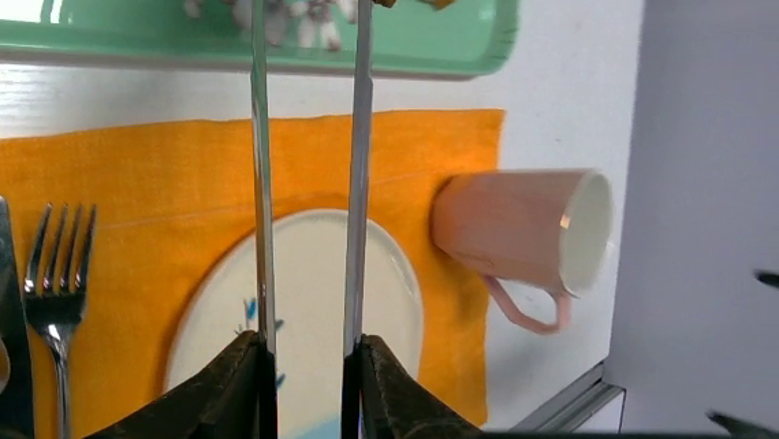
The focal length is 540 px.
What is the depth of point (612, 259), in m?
0.695
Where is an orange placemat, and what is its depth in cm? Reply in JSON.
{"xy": [170, 185], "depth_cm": 25.9}
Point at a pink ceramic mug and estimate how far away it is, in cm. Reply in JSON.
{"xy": [535, 229], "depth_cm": 33.9}
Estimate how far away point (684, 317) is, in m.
0.715
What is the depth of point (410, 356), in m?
0.409
